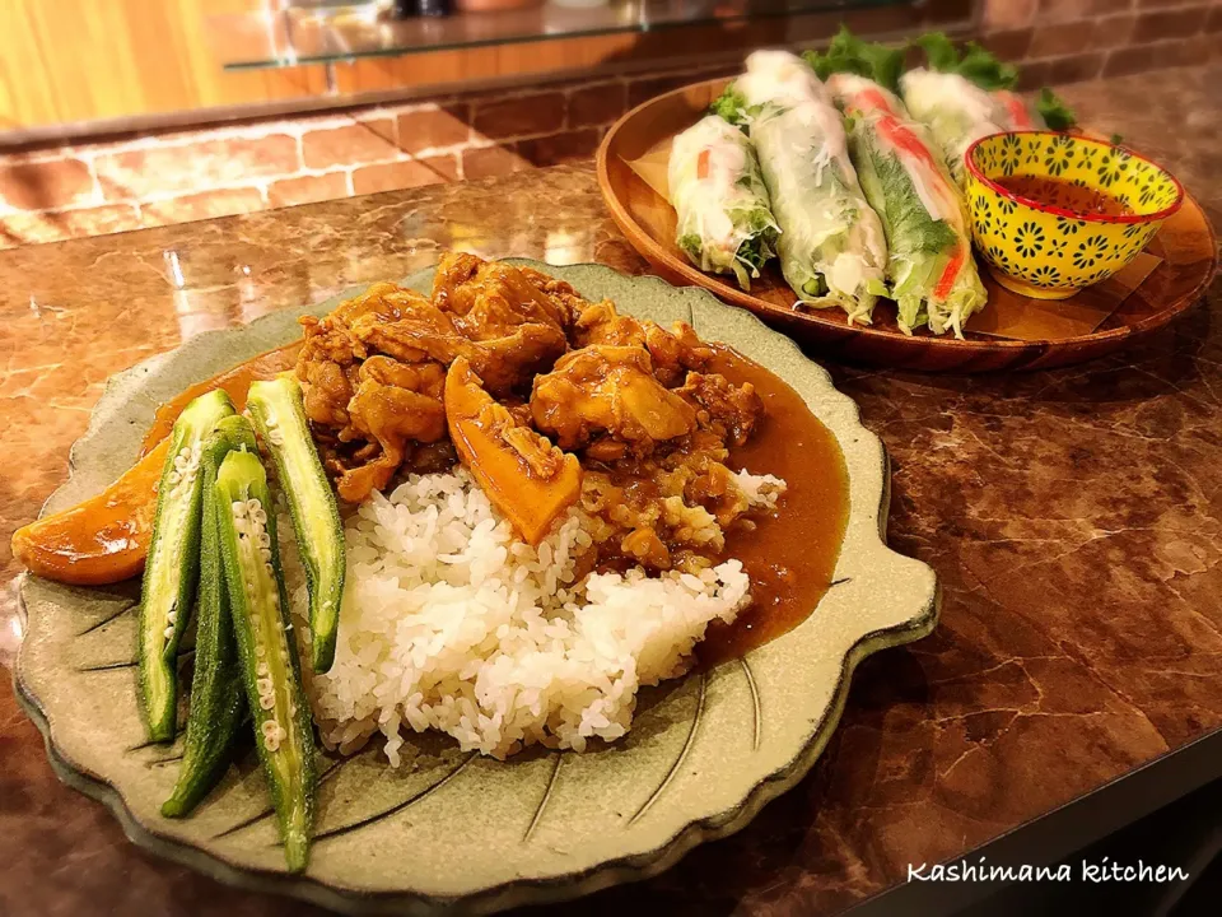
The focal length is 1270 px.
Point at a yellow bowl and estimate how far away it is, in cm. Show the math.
Position in the image: (1052, 228)
Endpoints: (970, 213), (1179, 208)
Apparent span = sqrt((1179 - 970)**2 + (213 - 208)**2) = 209 px
Real span ~ 7.1 cm
Distance = focal length * real span / apparent span = 1270 * 7.1 / 209 = 43.1 cm
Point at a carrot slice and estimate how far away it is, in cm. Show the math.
Position in the image: (97, 531)
Endpoints: (31, 572), (168, 446)
Apparent span = sqrt((168 - 31)**2 + (572 - 446)**2) = 186 px
Real span ~ 4.7 cm
Distance = focal length * real span / apparent span = 1270 * 4.7 / 186 = 32.1 cm
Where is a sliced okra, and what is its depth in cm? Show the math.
Position in the image: (266, 646)
Endpoints: (236, 455), (304, 867)
Apparent span = sqrt((304 - 236)**2 + (867 - 455)**2) = 418 px
Real span ~ 9.9 cm
Distance = focal length * real span / apparent span = 1270 * 9.9 / 418 = 30.1 cm
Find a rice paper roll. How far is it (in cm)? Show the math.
Position in the image: (811, 186)
Endpoints: (763, 51), (859, 321)
Apparent span = sqrt((859 - 763)**2 + (321 - 51)**2) = 287 px
Real span ~ 10.5 cm
Distance = focal length * real span / apparent span = 1270 * 10.5 / 287 = 46.5 cm
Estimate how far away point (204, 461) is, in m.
0.324
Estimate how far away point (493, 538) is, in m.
0.338
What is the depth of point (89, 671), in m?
0.300
